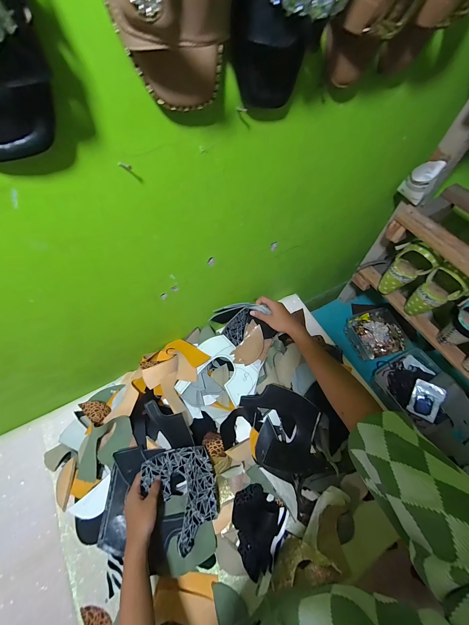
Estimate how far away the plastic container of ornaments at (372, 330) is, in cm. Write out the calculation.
Edges: (350, 343), (399, 326)
Physical size ≈ 17.9 cm
Size in the image = √((399 − 350)² + (343 − 326)²) = 52 px
Focal length ≈ 240 px
Distance = focal length × physical size ÷ size in the image = 240 × 17.9 ÷ 52 = 82.6 cm
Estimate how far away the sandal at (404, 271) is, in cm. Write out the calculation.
Edges: (378, 291), (428, 248)
Physical size ≈ 16.4 cm
Size in the image = √((428 − 378)² + (291 − 248)²) = 66 px
Distance = focal length × physical size ÷ size in the image = 240 × 16.4 ÷ 66 = 59.6 cm
